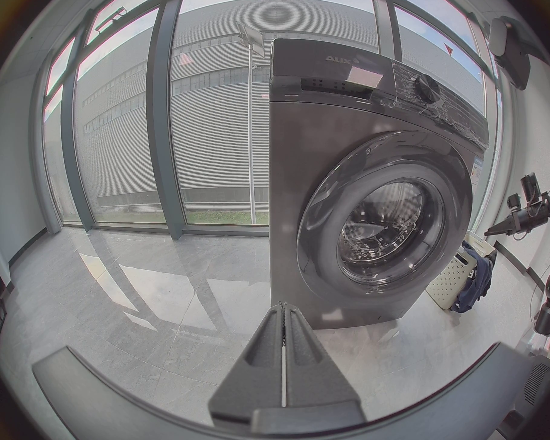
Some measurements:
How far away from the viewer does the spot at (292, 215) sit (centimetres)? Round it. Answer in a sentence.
The spot at (292, 215) has a depth from the camera of 31 centimetres.
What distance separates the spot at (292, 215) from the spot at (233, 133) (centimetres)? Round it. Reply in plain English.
Straight-line distance, the spot at (292, 215) to the spot at (233, 133): 85 centimetres.
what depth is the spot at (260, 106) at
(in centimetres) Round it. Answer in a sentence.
Relative to the camera, the spot at (260, 106) sits at a depth of 82 centimetres.
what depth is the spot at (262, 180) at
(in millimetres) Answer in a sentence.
In this image, the depth of the spot at (262, 180) is roughly 1032 millimetres.
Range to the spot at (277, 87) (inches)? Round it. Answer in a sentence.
The spot at (277, 87) lies at roughly 8 inches from the camera.
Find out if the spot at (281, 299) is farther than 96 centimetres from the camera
nope
